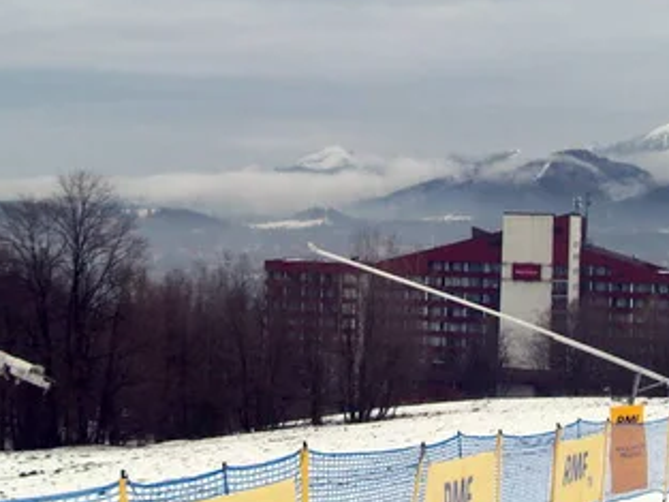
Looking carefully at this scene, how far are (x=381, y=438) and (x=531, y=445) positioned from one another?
104 ft

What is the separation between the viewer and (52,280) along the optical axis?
7251 centimetres

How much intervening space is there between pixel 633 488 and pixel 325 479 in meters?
10.4

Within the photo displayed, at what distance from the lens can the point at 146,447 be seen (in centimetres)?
6033

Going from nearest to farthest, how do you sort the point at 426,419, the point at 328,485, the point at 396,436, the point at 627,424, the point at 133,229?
the point at 328,485, the point at 627,424, the point at 396,436, the point at 426,419, the point at 133,229

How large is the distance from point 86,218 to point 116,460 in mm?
29465

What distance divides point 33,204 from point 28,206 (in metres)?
0.52

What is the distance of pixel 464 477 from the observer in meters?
15.1

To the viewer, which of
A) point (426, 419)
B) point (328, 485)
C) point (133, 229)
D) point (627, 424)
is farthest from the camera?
point (133, 229)

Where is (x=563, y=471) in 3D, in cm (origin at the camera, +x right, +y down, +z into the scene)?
(300, 288, 1911)

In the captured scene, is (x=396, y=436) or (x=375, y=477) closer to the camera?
(x=375, y=477)

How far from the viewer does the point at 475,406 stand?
72.2m

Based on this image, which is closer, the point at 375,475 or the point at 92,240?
the point at 375,475

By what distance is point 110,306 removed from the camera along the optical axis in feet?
244

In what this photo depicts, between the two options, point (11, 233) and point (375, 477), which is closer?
point (375, 477)

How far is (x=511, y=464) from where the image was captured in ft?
56.5

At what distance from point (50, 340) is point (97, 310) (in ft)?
10.6

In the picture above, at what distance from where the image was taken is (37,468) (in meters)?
42.9

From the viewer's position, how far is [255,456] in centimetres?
4570

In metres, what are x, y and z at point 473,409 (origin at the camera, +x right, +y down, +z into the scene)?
(6.68, 7.60, 70.09)

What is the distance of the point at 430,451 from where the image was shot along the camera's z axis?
53.7 ft

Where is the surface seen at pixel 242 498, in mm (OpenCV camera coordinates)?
(-677, 1829, 10832)

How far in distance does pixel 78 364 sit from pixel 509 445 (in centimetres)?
5540
